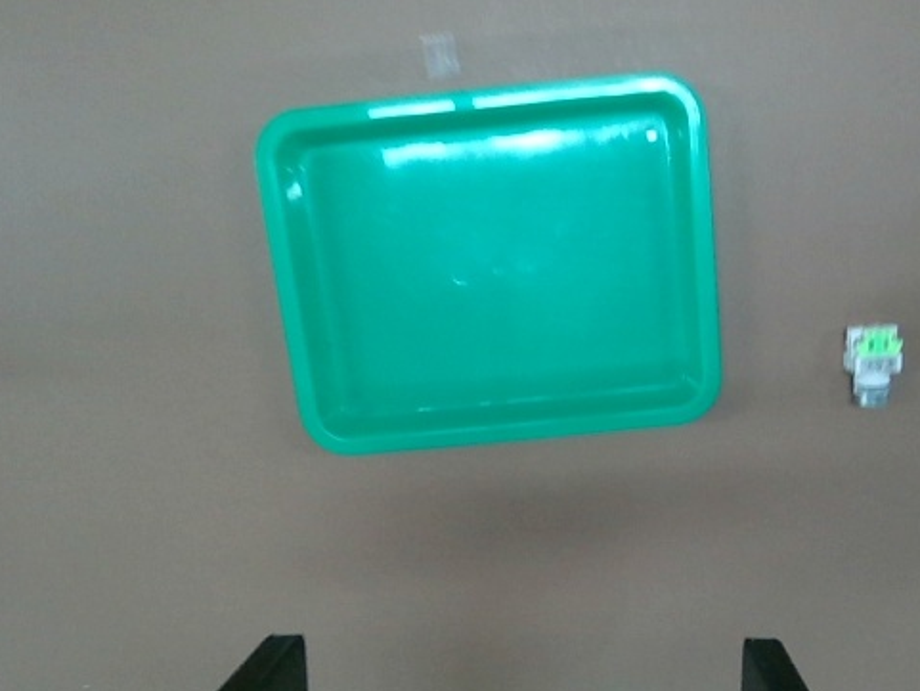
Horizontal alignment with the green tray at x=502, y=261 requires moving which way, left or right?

Left.

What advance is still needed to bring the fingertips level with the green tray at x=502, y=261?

43.0 centimetres.

